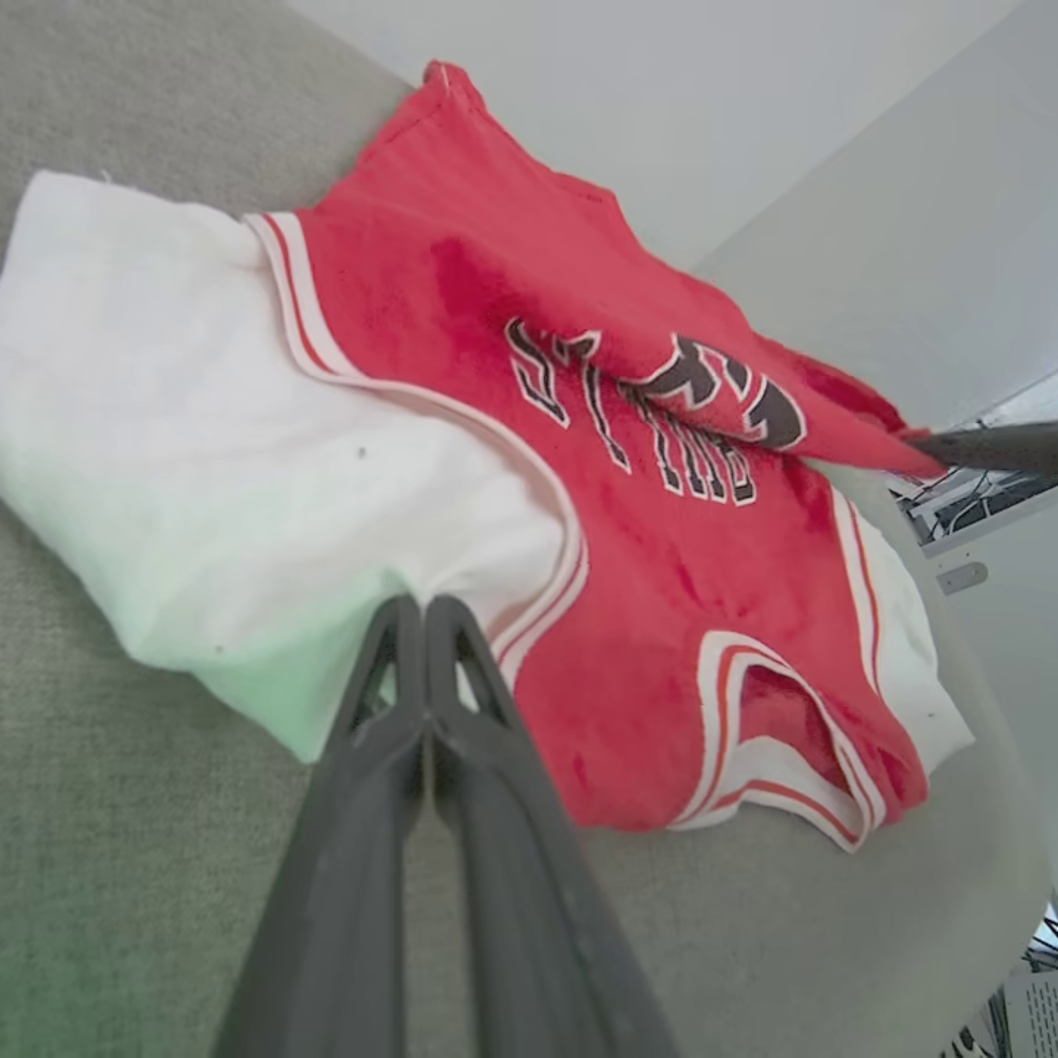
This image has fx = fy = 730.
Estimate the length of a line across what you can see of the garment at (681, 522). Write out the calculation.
Physical span ≈ 33.0 cm
Endpoints: (419, 92), (870, 832)
Span in the image = √((870 - 419)² + (832 - 92)²) = 867 px
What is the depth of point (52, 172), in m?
0.160
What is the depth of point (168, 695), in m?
0.132
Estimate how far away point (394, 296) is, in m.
0.206
